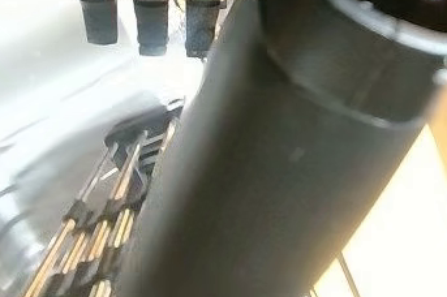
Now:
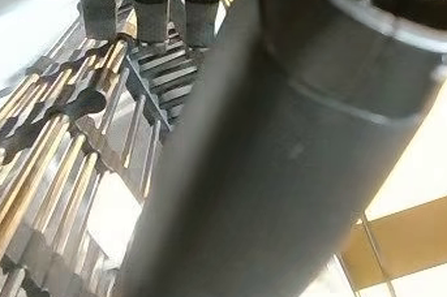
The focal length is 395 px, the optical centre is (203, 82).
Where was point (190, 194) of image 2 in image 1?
on the gripper
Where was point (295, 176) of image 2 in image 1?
on the gripper
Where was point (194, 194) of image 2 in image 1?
on the gripper
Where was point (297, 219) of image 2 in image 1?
on the gripper
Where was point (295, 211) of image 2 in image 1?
on the gripper
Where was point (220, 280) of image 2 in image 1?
on the gripper
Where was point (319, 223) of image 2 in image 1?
on the gripper
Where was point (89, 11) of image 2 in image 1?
on the gripper
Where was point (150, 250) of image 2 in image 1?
on the gripper
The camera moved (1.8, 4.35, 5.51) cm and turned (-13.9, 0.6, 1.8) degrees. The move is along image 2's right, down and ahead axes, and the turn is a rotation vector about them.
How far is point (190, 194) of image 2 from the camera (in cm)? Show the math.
Match in image 1: it moves with the camera, so can't triangulate
Estimated depth ≈ 6.8 cm
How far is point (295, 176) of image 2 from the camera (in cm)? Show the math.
Match in image 1: it moves with the camera, so can't triangulate
Estimated depth ≈ 5.9 cm
